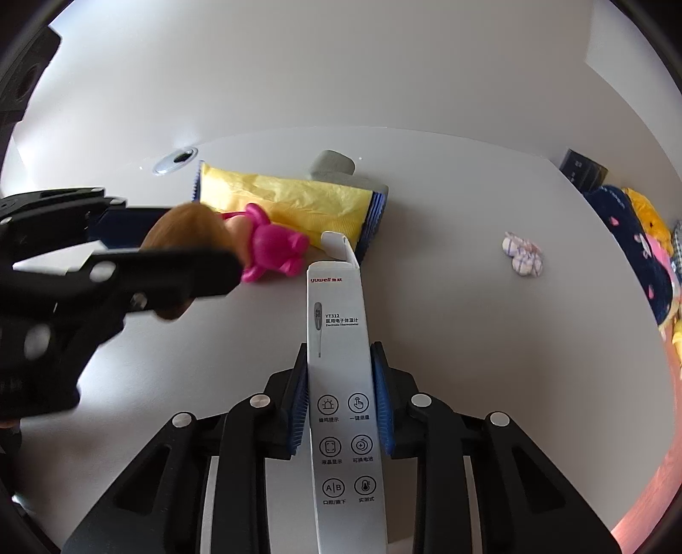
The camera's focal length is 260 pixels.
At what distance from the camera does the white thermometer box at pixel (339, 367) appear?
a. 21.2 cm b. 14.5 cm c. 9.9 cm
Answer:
c
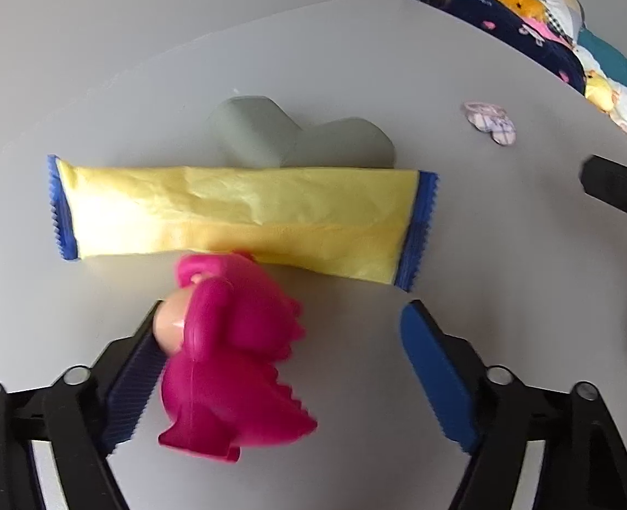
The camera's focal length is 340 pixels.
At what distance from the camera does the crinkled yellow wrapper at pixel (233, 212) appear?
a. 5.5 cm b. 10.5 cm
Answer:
b
